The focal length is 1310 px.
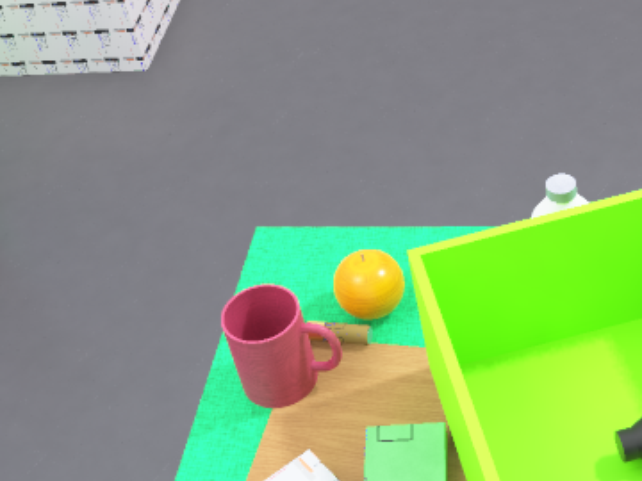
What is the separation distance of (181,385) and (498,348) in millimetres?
1375

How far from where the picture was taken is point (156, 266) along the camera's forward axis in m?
2.90

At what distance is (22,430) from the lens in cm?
262.3

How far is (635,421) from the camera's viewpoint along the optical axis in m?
1.27

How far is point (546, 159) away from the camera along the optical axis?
292.5cm

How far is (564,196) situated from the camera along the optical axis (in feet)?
4.29

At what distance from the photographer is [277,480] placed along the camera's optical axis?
4.118ft

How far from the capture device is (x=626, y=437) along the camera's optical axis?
1210mm

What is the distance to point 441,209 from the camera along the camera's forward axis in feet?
9.41

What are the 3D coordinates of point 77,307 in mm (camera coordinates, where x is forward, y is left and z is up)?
(2855, 533, -146)

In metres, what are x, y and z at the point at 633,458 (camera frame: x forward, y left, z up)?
(1.212, -0.286, -0.199)

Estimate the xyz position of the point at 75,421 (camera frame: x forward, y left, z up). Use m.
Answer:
(2.615, 0.490, -0.361)

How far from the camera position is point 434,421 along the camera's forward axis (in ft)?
4.31
